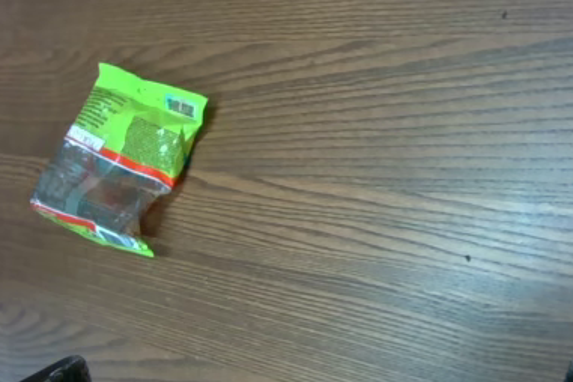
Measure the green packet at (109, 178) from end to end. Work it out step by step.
Real size ≈ 15.6 cm
Edge pixels: (87, 238), (147, 81)
Size in pixels = √((147 − 87)² + (238 − 81)²) = 168 px
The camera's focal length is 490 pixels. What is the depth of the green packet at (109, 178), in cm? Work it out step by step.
Depth = focal length × real size / size in pixels = 490 × 15.6 / 168 = 45.5 cm
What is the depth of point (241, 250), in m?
0.419
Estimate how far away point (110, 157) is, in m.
0.443
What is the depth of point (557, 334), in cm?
32.0
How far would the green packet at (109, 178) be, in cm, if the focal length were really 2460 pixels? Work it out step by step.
Depth = focal length × real size / size in pixels = 2460 × 15.6 / 168 = 228.4 cm
